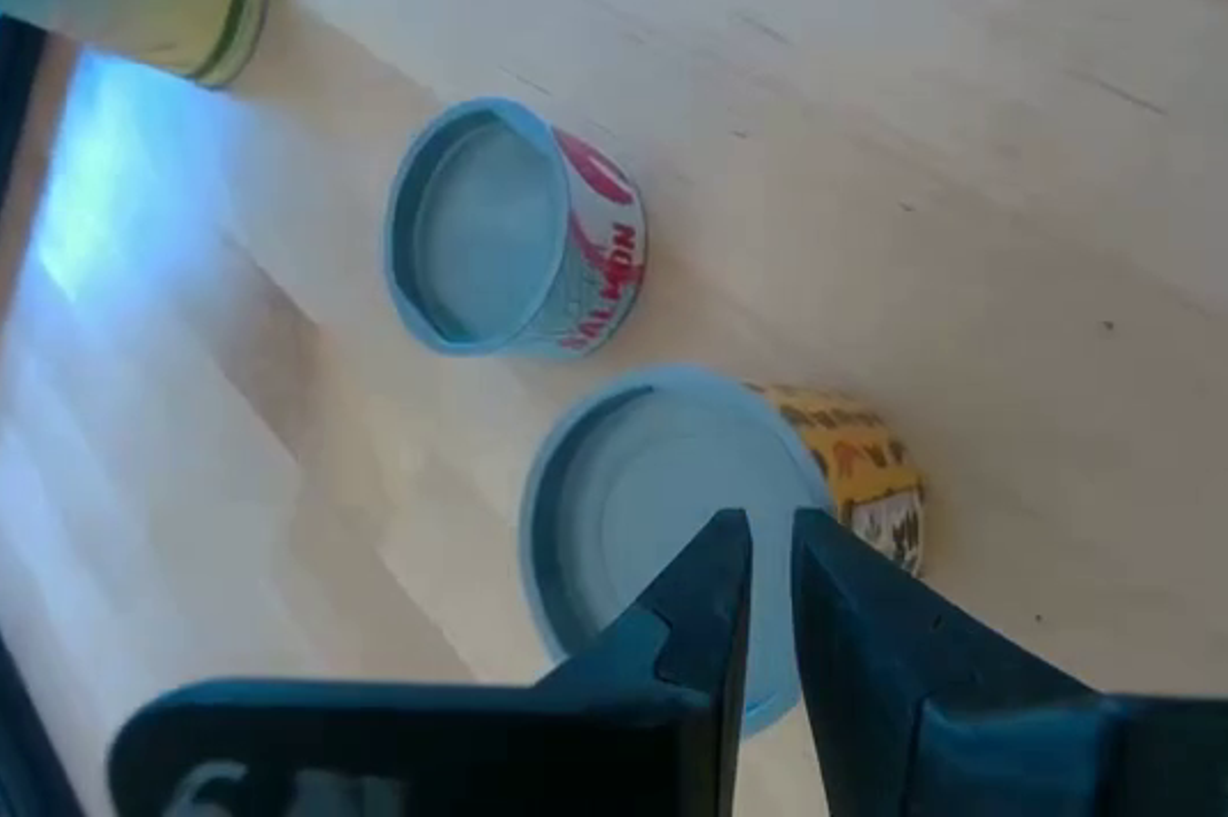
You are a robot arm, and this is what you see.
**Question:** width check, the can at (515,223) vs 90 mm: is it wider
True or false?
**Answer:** False

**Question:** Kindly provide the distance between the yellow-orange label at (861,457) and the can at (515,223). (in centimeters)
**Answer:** Approximately 10.8 cm

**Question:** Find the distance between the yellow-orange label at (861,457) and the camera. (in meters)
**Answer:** Approximately 0.138 m

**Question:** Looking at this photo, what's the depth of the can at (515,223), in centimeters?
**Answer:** Approximately 18.8 cm

